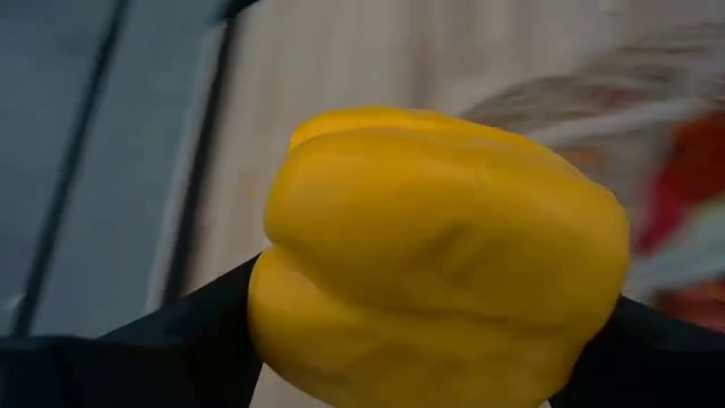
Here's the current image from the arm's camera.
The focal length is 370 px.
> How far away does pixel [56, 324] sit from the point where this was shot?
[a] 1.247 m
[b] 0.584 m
[a]
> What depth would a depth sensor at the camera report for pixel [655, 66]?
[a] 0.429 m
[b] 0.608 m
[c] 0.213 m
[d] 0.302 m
[a]
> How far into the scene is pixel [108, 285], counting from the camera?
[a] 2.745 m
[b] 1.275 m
[b]
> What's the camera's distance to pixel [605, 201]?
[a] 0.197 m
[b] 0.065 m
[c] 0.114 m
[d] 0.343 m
[b]
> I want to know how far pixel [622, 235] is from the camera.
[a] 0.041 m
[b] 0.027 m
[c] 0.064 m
[c]
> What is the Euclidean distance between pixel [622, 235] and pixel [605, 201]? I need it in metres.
0.007 m
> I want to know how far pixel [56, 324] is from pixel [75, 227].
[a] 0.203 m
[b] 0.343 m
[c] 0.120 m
[b]
